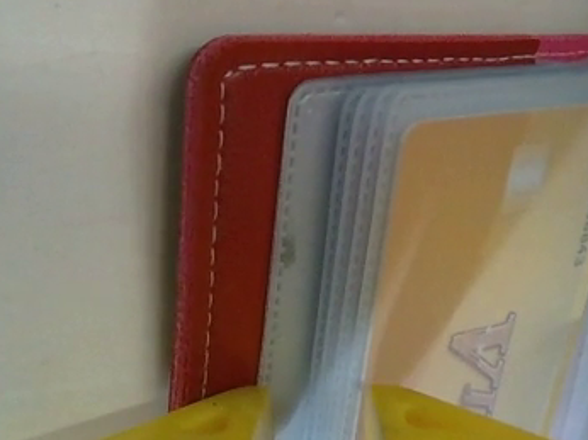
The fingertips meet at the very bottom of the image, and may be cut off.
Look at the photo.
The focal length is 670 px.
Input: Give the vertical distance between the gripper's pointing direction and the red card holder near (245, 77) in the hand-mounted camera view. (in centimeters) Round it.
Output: Up 5 cm
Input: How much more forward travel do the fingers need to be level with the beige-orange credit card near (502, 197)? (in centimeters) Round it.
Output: About 2 cm
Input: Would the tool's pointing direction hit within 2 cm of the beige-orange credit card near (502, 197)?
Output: No
